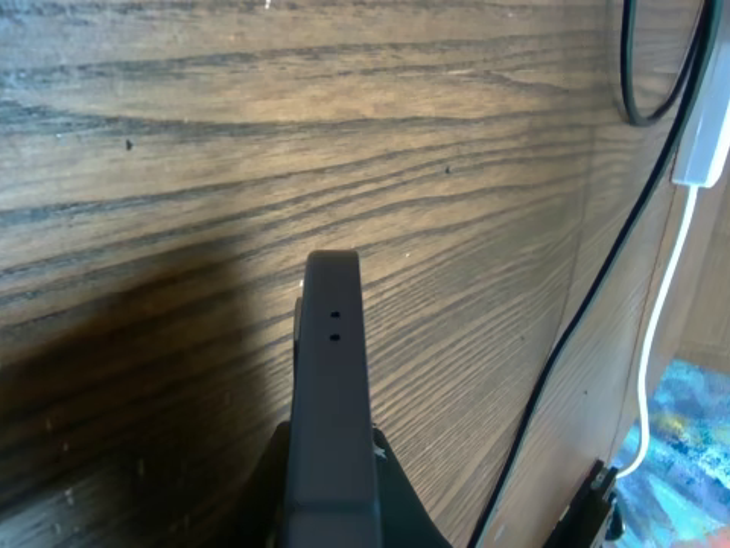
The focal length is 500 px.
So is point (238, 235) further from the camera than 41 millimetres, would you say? yes
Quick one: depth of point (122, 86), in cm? 7.1 centimetres
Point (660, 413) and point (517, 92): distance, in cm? 87.3 centimetres
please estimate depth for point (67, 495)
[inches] 3.2 inches
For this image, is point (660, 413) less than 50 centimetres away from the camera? no
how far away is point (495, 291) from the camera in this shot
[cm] 19.6 centimetres
